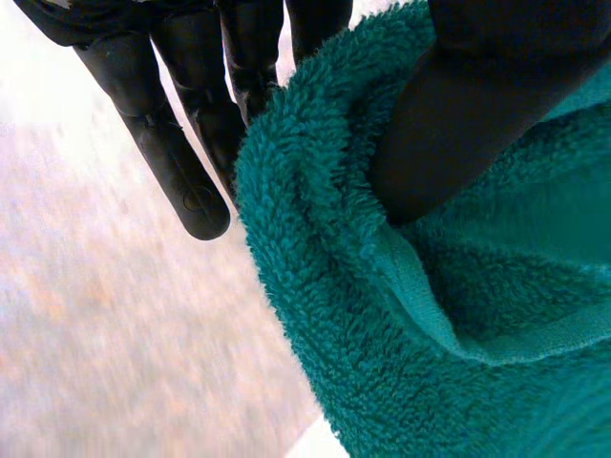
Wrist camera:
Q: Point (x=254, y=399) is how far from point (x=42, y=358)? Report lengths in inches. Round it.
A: 13
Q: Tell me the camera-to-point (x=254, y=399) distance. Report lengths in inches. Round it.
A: 24
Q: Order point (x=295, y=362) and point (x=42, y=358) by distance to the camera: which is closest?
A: point (x=42, y=358)
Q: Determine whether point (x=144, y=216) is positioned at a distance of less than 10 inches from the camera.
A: no
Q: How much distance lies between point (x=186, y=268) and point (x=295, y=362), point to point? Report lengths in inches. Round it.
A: 10
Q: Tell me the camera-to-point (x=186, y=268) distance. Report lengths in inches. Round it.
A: 24
